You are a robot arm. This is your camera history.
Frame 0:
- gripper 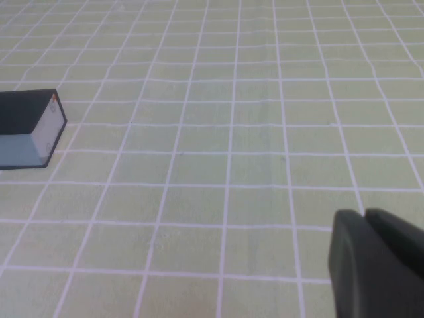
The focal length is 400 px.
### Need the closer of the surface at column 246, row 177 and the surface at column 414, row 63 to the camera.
surface at column 246, row 177

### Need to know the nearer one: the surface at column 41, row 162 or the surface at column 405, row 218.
surface at column 405, row 218

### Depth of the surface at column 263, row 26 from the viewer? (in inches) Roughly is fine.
21

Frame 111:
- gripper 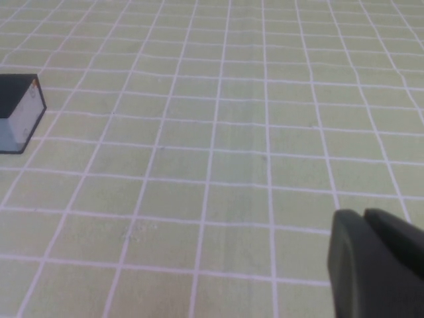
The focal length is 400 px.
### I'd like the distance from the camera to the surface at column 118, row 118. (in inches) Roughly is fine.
15

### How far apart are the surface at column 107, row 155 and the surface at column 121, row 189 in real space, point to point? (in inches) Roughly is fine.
2

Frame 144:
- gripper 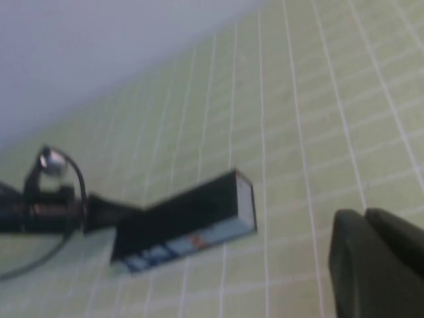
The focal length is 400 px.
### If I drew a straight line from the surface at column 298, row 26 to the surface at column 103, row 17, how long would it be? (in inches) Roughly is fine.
15

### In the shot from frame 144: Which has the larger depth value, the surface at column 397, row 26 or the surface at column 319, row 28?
surface at column 319, row 28

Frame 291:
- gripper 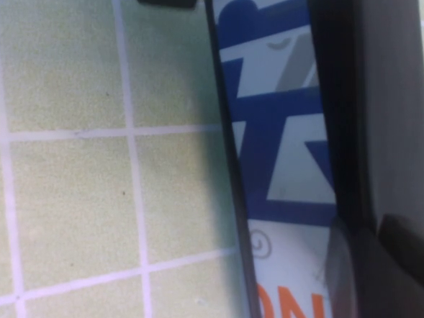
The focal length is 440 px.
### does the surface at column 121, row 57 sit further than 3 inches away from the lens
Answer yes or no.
Yes

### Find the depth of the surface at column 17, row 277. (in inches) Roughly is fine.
5

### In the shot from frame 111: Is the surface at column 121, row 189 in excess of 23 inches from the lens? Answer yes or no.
No

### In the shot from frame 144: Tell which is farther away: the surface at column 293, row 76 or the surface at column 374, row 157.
surface at column 293, row 76

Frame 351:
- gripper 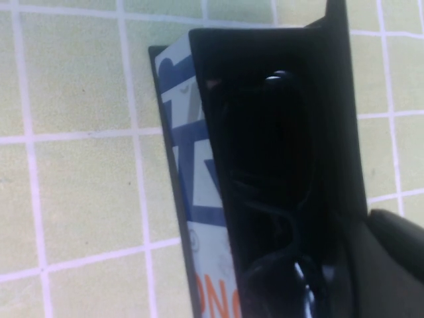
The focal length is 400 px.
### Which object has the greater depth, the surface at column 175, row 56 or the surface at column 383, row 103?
surface at column 383, row 103

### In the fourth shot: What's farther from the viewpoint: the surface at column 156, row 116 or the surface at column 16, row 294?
surface at column 156, row 116

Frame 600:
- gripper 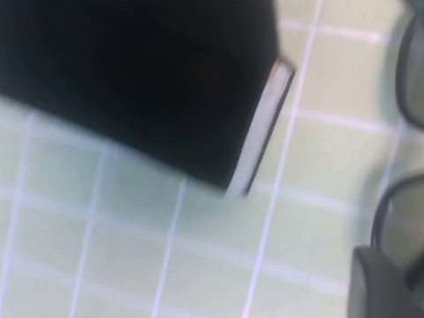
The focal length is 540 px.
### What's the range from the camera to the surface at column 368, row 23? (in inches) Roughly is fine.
10

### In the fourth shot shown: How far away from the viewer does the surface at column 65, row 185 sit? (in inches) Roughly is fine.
6

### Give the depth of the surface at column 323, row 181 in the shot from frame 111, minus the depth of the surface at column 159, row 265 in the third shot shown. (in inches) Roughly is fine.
-5

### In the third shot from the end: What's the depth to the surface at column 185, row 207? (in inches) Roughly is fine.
6

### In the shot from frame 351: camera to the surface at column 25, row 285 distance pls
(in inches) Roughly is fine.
6

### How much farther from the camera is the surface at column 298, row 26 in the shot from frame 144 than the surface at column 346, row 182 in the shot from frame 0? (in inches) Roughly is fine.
12

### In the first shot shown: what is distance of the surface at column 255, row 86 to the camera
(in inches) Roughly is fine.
17

